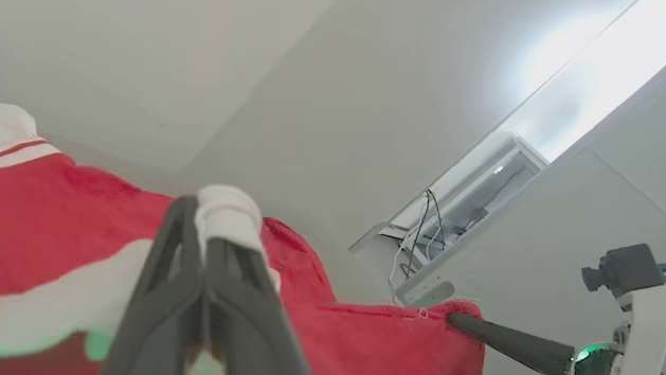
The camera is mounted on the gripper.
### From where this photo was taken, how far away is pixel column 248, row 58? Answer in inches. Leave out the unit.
26.8

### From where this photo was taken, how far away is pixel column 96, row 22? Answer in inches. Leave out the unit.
19.8

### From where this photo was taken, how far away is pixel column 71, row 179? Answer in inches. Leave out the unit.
12.4

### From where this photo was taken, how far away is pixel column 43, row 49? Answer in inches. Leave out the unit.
19.1

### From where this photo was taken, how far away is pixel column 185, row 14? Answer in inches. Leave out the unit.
22.3

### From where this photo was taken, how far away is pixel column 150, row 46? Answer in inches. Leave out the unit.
22.4

